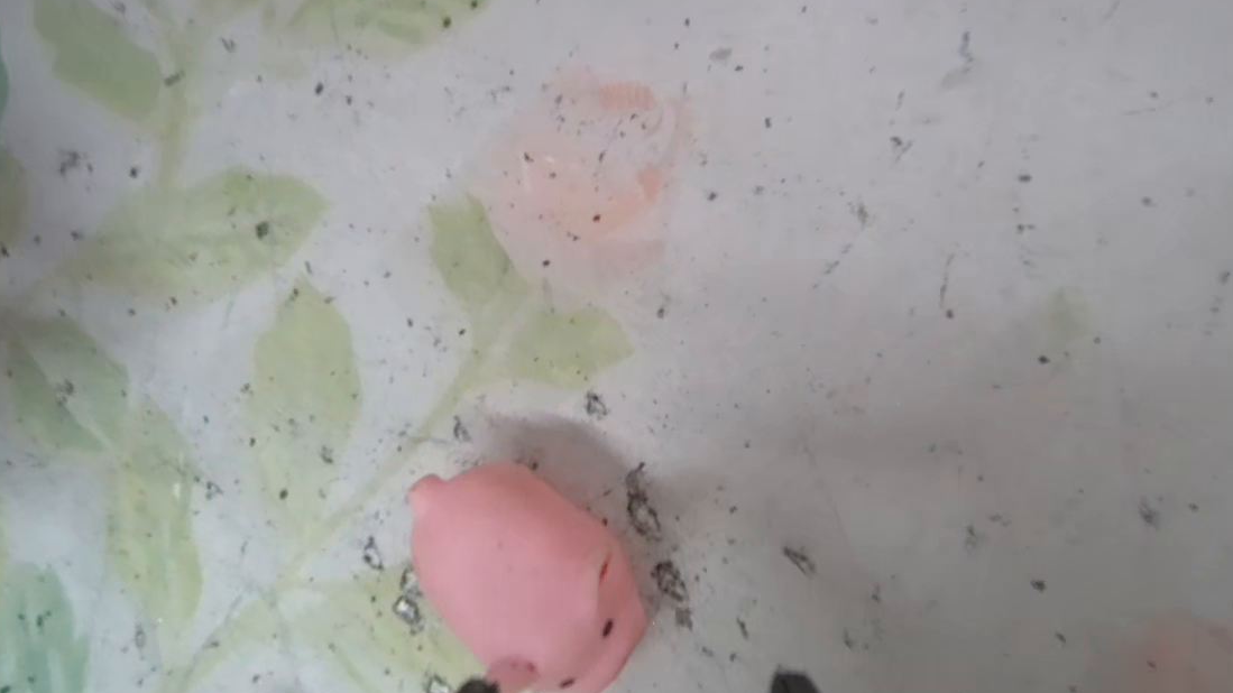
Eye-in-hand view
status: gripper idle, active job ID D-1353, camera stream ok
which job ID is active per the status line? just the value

D-1353

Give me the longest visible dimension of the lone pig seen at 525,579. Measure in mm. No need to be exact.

about 46 millimetres

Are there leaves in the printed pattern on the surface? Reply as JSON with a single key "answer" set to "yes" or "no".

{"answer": "yes"}

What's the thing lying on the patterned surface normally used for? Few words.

playing with, as a toy

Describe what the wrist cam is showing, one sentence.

A small pink pig-like toy lies on a worn, dark-speckled whitish surface printed with faded green leaves and peach-coloured flowers, with dark gripper tips just showing at the bottom edge.

